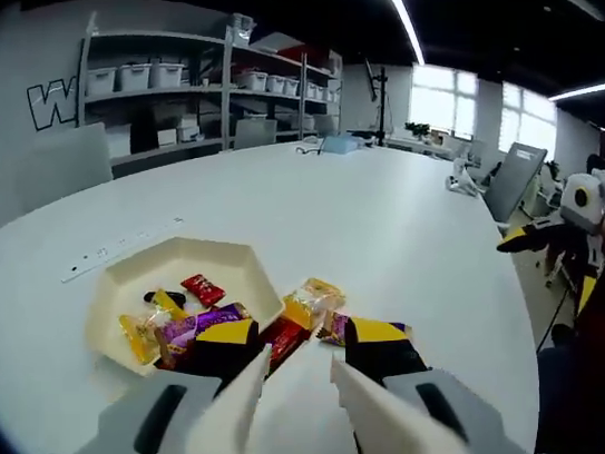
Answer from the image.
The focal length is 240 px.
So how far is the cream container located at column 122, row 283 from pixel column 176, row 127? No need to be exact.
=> Around 241 cm.
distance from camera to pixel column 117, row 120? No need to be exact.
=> Estimated at 156 cm.
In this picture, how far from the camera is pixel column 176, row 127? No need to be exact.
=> Looks like 206 cm.
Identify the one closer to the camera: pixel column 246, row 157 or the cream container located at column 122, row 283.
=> It looks like the cream container located at column 122, row 283 is nearer.
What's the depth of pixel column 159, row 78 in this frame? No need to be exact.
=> 143 cm from the camera.
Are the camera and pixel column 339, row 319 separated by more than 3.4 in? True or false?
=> True.
